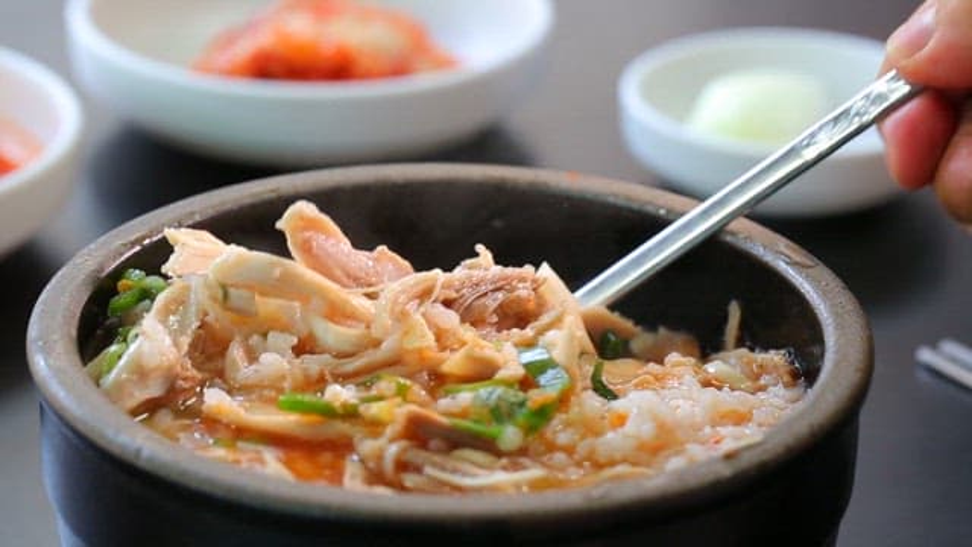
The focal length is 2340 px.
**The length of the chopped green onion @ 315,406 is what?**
1.6 cm

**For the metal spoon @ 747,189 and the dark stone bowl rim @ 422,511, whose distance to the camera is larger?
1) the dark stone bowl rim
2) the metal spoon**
2)

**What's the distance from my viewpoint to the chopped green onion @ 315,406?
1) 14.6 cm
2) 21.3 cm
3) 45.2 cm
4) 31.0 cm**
3)

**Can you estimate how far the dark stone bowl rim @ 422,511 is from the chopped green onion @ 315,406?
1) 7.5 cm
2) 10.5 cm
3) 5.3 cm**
3)

